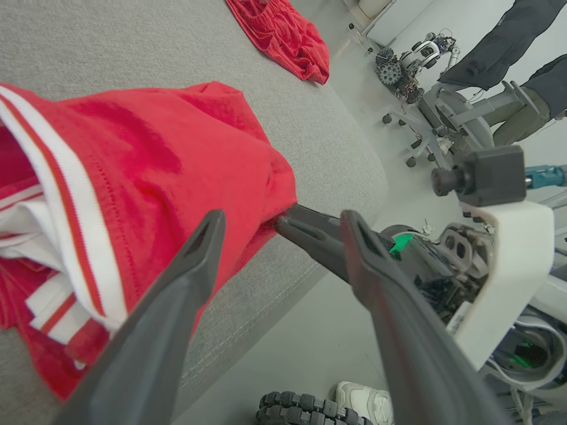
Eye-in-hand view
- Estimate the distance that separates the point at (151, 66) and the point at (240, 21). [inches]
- approx 8.7 inches
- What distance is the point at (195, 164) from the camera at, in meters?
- The camera is 0.135 meters from the point at (195, 164).
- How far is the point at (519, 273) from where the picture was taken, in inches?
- Close to 5.1 inches.
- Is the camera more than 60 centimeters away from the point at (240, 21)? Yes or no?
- No.
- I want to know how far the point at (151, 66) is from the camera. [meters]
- Approximately 0.216 meters.
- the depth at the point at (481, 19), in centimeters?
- Its depth is about 240.5 centimeters.
